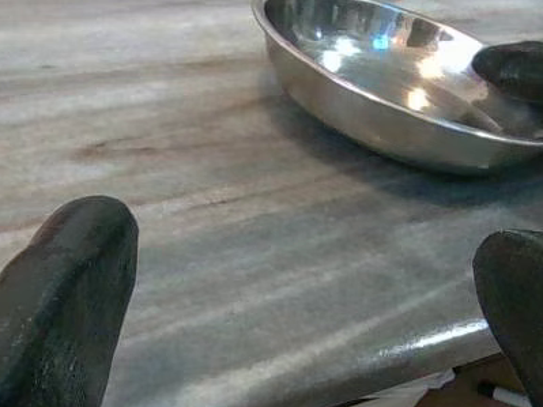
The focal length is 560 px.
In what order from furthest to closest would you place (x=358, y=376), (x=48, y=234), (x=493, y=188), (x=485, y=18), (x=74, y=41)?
(x=485, y=18) > (x=74, y=41) > (x=493, y=188) > (x=358, y=376) > (x=48, y=234)

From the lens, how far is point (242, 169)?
0.208 metres

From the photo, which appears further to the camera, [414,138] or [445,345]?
[414,138]

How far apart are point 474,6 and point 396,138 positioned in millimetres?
329

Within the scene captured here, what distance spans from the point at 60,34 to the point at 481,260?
0.252 m

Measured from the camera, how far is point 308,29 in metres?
0.298

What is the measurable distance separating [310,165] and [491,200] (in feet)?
0.247

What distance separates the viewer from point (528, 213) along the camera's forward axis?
0.731 ft

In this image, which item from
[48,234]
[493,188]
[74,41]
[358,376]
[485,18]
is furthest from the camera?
[485,18]

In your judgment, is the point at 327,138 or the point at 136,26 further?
the point at 136,26

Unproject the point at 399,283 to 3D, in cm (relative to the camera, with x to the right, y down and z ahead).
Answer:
(4.0, 2.5, 17.5)

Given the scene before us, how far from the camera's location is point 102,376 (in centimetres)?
8.2

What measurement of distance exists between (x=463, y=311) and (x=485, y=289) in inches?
2.91

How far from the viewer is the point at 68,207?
0.093m

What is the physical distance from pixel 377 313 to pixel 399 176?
0.075 m

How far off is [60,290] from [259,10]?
0.211m

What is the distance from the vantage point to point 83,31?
0.290m

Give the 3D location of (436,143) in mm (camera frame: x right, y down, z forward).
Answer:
(61, -22, 207)

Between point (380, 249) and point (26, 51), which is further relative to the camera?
point (26, 51)

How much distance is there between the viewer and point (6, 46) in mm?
264

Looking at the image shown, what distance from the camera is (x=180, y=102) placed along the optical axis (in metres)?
0.242

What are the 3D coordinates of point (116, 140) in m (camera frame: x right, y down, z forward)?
(-0.059, -0.024, 0.211)

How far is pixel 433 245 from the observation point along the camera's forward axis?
7.61 inches
